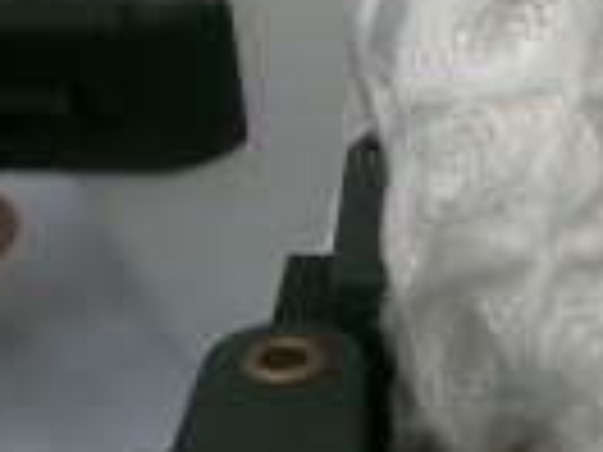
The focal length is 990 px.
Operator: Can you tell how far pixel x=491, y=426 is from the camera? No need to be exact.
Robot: 3 in
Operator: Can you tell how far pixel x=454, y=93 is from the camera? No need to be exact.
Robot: 3 in
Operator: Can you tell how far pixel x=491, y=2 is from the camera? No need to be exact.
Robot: 3 in
